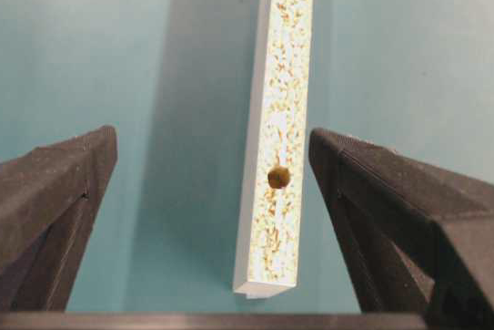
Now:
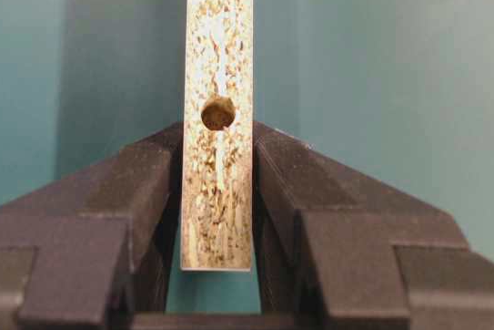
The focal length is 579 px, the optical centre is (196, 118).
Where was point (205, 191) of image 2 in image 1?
[267, 229]
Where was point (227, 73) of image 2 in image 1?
[287, 151]
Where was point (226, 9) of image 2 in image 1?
[288, 109]
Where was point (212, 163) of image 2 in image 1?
[273, 211]
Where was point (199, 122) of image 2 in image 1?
[266, 182]
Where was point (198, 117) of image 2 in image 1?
[266, 178]
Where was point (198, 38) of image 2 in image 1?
[268, 126]
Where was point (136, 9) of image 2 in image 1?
[208, 103]
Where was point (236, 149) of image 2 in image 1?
[290, 202]
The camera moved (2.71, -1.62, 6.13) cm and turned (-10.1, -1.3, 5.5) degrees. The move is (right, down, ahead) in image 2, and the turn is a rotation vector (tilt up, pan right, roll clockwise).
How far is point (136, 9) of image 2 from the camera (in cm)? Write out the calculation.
Same point in image 1: (208, 103)
Lens distortion: small
With the camera's turn undone = (208, 103) rotated by (10.1, 1.3, -5.5) degrees = (215, -2)
Shift in x = 215 − 136 = 79 px
Pixels from centre = 215 − 196 = 19 px
Depth = (focal length × move right − pixels from centre × move ahead) ÷ shift = (579 × 2.71 − 19 × 6.13) ÷ 79 = (1569.09 − 116.47) ÷ 79 = 1452.62 ÷ 79 = 18.4 cm
